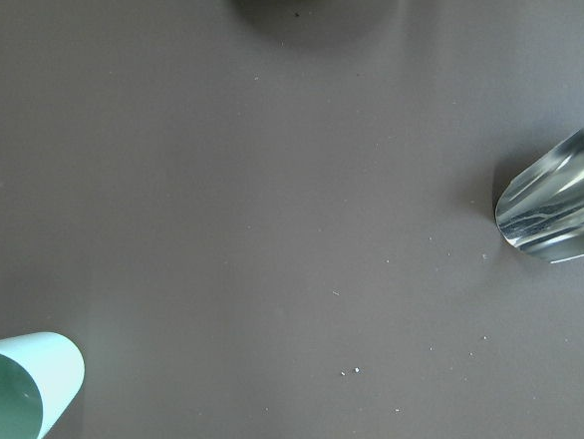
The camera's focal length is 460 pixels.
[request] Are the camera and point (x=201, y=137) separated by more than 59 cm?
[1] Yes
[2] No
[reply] 2
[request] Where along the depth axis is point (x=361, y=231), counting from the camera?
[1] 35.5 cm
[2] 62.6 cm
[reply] 1
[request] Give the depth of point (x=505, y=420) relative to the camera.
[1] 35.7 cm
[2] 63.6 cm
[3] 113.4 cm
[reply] 1
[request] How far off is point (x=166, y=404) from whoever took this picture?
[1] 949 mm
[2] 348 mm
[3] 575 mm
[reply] 2
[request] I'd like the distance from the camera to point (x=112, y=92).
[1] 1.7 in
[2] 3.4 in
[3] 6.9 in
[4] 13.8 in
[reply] 4
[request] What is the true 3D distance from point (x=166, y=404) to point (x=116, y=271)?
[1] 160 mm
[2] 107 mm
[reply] 2
